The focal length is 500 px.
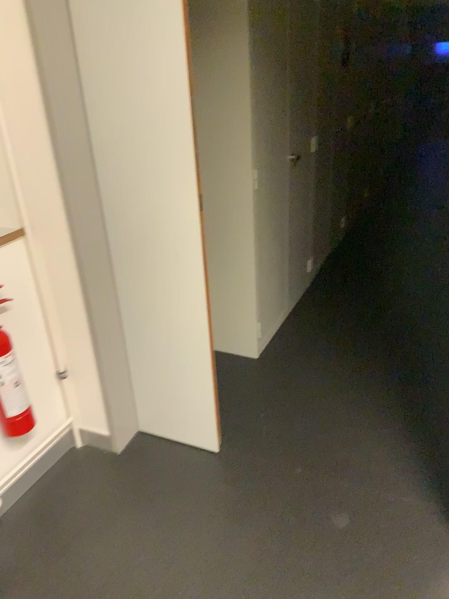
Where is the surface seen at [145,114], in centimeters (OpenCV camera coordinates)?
(-24, -55, 155)

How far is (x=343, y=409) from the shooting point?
2248mm

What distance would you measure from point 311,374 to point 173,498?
982mm

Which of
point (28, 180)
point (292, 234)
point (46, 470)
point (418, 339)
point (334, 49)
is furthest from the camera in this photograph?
point (334, 49)

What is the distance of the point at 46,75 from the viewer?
1.49 meters

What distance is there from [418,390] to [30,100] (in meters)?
2.01

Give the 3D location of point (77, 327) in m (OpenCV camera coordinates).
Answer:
(-0.55, 0.13, 1.88)

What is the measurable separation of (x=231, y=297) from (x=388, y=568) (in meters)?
1.40

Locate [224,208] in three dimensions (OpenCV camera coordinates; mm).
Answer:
(5, -405, 2379)

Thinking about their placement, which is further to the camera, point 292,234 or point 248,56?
point 292,234

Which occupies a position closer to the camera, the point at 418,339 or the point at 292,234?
the point at 418,339

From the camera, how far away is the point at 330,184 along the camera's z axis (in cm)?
376

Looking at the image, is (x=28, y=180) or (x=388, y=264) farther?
(x=388, y=264)

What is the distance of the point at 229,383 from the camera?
247 cm

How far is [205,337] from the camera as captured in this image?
1.85 m

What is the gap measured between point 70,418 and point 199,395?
0.58m

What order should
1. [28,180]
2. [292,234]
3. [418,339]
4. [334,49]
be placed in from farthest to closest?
[334,49] > [292,234] > [418,339] > [28,180]

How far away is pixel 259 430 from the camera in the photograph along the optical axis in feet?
7.05

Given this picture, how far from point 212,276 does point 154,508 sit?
46.3 inches

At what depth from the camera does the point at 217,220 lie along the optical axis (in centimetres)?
243

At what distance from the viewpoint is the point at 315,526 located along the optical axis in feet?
5.58

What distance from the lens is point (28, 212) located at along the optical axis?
1.74 metres

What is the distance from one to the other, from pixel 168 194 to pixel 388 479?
51.8 inches
